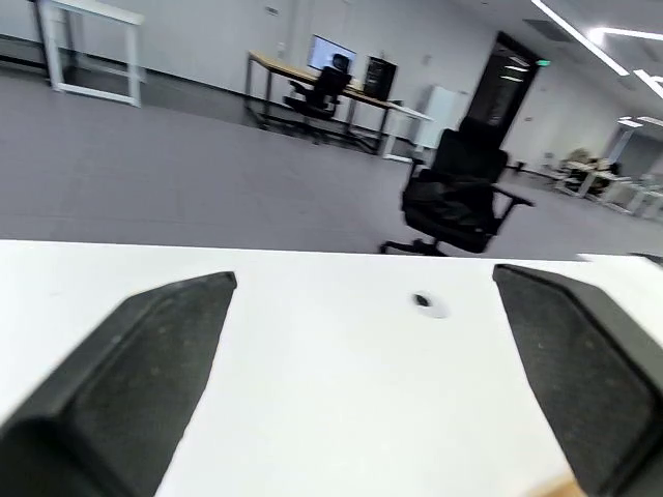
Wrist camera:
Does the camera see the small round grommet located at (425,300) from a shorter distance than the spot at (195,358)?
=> No.
